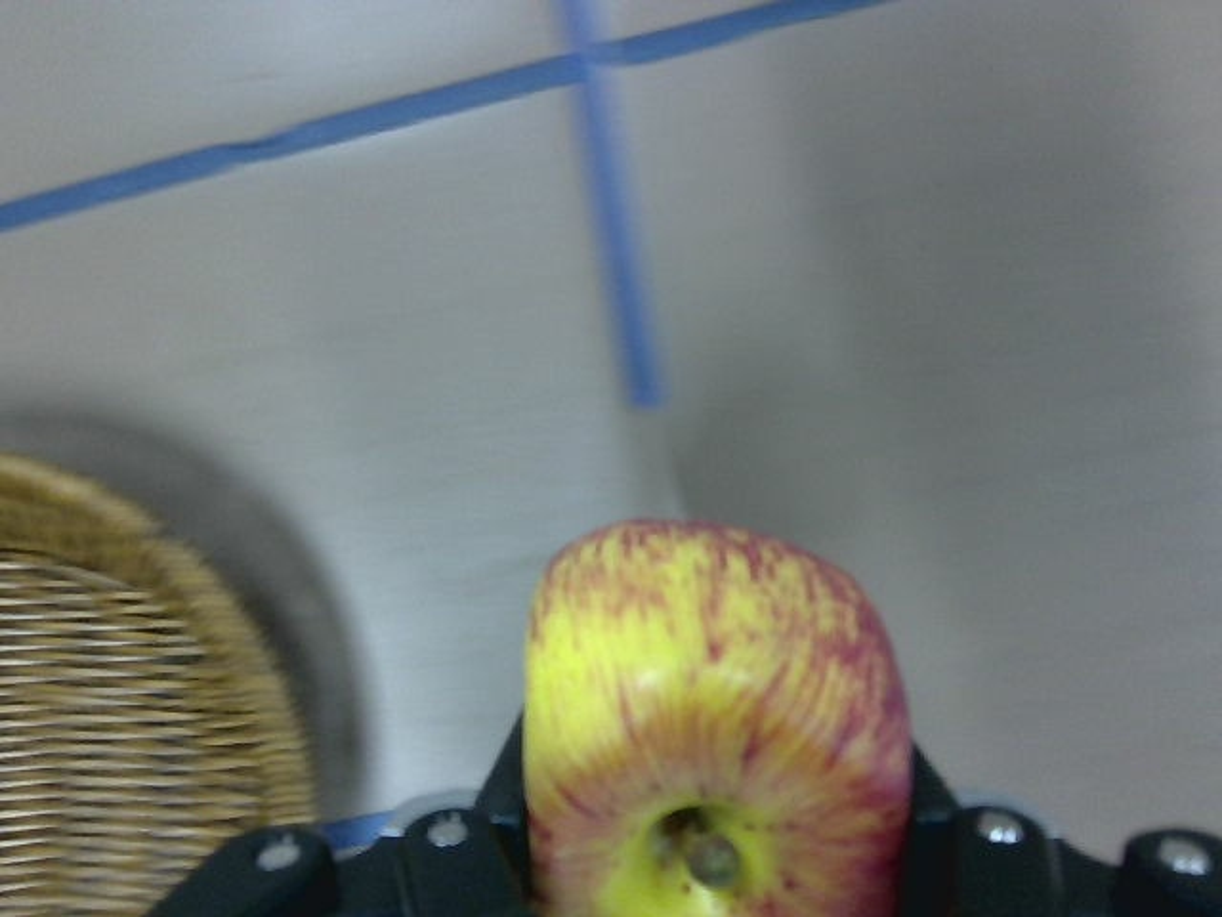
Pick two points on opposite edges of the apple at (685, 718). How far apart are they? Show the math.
Physical size ~ 5.2 cm
Edges: (524, 718), (907, 718)
Size in pixels = 907 - 524 = 383 px
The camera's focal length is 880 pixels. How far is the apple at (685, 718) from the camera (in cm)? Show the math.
Distance = focal length * physical size / size in pixels = 880 * 5.2 / 383 = 11.9 cm
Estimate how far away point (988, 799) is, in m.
0.287
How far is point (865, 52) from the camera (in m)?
0.286
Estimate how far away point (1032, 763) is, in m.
0.288
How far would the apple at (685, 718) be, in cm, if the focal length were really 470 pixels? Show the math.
Distance = focal length * physical size / size in pixels = 470 * 5.2 / 383 = 6.4 cm
